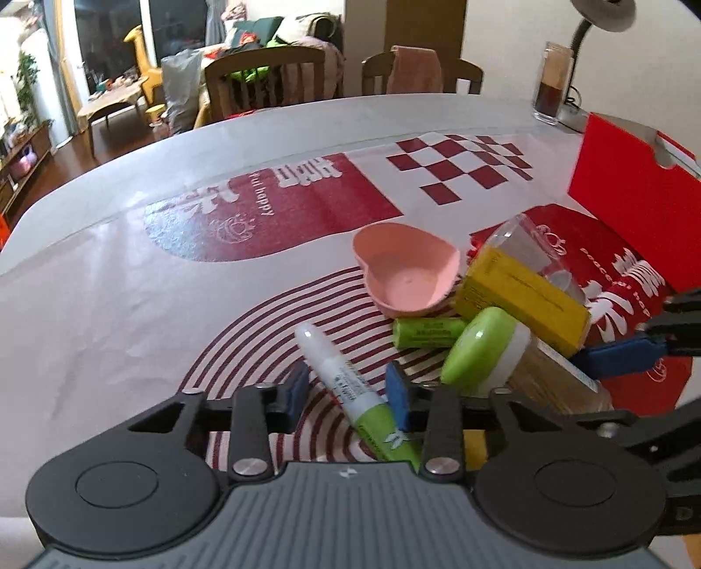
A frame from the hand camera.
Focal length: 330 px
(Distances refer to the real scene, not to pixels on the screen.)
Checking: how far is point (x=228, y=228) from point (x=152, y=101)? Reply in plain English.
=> Roughly 4.293 meters.
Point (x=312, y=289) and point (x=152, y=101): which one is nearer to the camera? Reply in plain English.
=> That would be point (x=312, y=289).
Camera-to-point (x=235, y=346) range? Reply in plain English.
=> I'd estimate 0.181 meters.
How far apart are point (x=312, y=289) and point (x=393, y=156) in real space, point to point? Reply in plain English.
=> My estimate is 0.207 meters.
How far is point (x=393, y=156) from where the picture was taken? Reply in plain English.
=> The depth is 0.337 meters.
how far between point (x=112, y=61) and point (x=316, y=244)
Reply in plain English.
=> My estimate is 4.737 meters.
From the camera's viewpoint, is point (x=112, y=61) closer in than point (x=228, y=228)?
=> No.
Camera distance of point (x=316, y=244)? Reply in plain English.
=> I'd estimate 0.238 meters.
